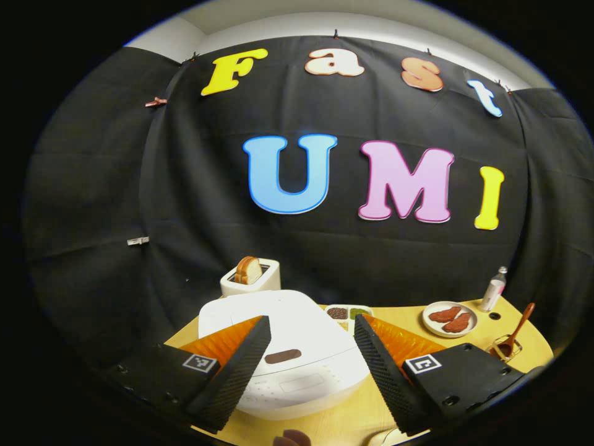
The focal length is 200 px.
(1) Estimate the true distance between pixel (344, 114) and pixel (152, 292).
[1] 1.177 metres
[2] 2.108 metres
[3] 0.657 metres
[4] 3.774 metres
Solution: 1
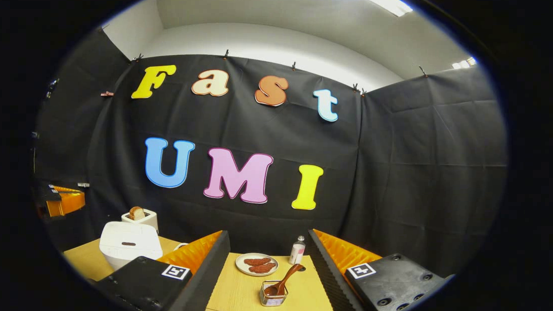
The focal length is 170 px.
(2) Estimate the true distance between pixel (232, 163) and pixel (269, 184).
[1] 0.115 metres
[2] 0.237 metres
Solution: 2
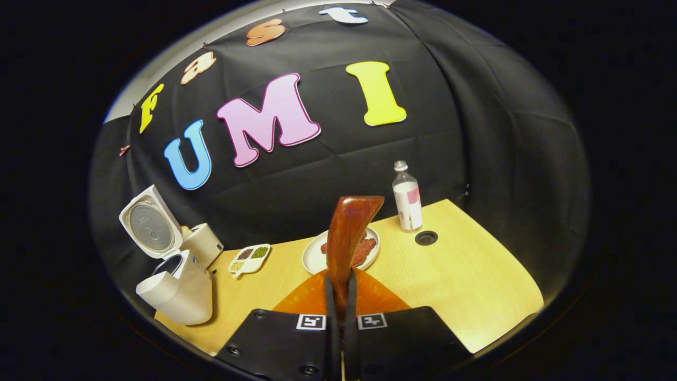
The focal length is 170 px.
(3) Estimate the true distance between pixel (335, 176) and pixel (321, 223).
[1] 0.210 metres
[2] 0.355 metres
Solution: 1
